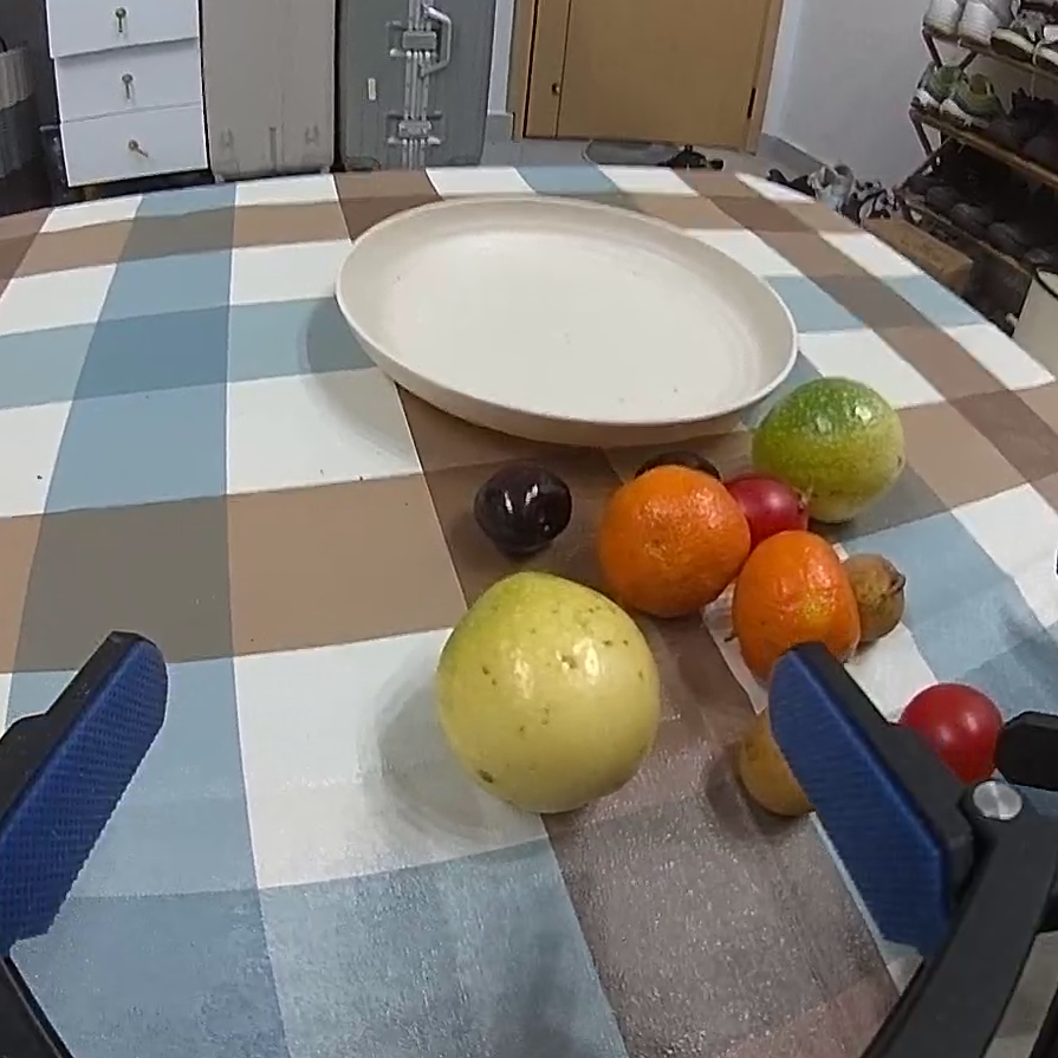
Query: If depth keying removed only the more distant of the dark plum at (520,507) and the yellow fruit at (546,673), would the yellow fruit at (546,673) stay in the picture?
Result: Yes
Query: After swapping the red tomato at (954,715) with the dark plum, is the dark plum on the right or left side of the red tomato at (954,715), as seen by the camera?
Result: Right
Query: Bucketing x into two bins where bin 0 is the right half, which does the red tomato at (954,715) fall in, column 1 or column 0?
Result: Column 0
